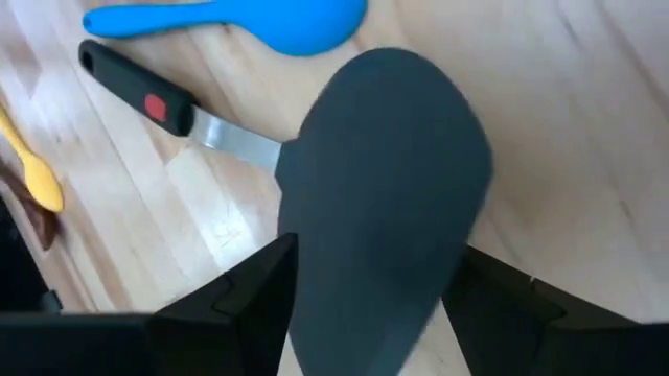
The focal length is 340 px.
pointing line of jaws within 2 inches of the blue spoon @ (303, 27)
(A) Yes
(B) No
B

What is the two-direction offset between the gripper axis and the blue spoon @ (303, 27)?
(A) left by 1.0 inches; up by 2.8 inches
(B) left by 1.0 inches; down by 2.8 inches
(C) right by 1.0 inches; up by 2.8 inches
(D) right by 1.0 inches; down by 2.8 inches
A

